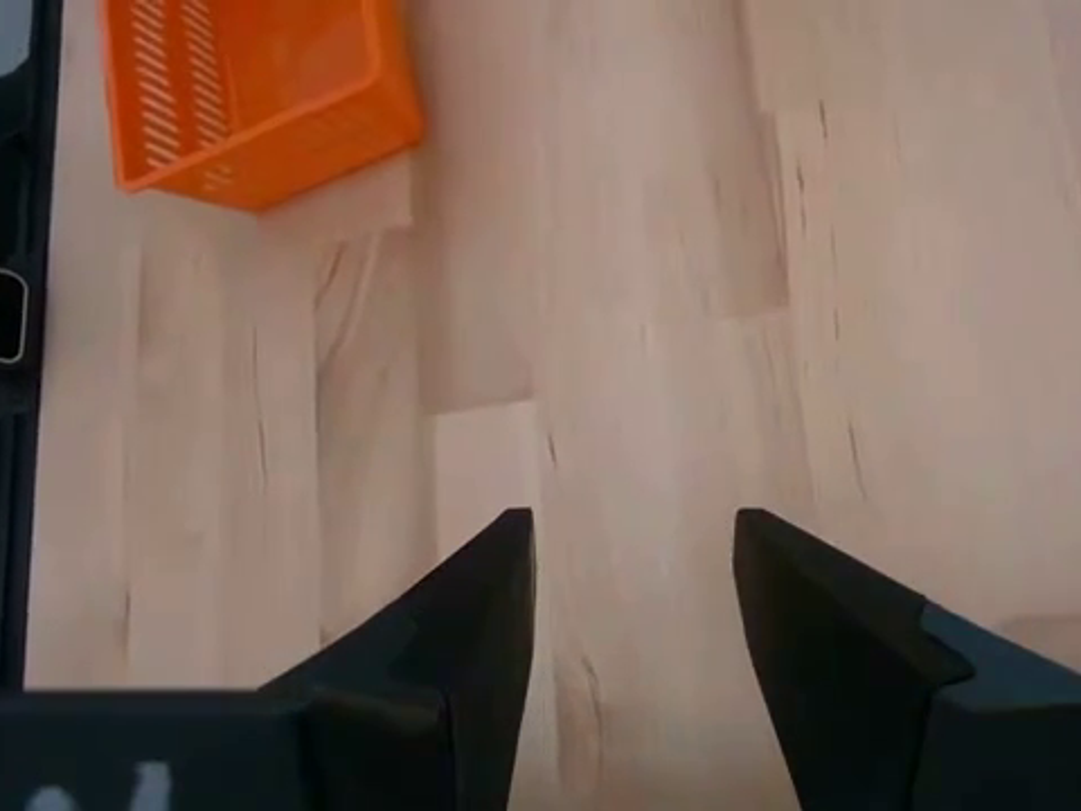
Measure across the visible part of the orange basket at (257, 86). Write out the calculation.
Real size ≈ 11.6 cm
Edge pixels: (109, 105), (417, 105)
Size in pixels = 417 − 109 = 308 px
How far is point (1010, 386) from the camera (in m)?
0.22
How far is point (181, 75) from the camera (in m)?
0.31
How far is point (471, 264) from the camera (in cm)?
28.3
